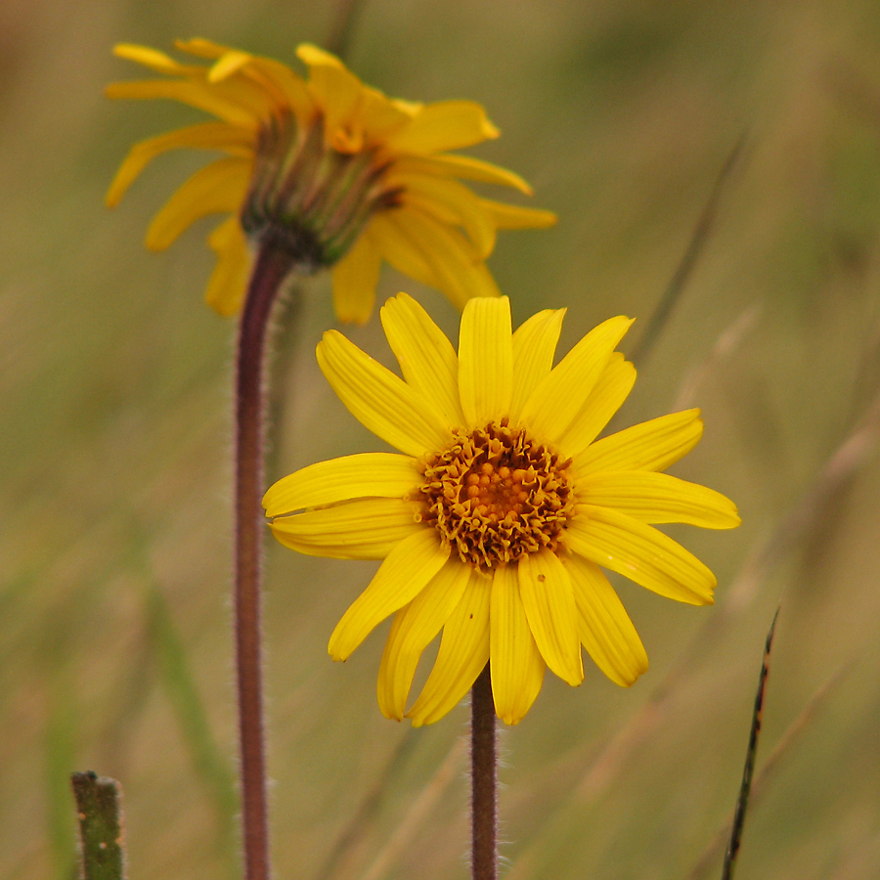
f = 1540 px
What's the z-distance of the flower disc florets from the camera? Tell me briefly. I'd estimate 173 mm.
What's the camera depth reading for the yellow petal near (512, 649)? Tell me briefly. I'd say 160 mm.
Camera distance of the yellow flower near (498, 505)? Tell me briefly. The camera is 172 mm from the yellow flower near (498, 505).
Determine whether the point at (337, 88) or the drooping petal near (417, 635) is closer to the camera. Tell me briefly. It's the drooping petal near (417, 635).
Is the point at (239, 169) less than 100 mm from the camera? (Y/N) N
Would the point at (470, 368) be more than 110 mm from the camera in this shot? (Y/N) Y
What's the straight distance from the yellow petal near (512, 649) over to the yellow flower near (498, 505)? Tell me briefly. Straight line: 19 mm.
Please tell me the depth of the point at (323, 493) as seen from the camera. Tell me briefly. Its depth is about 162 mm.
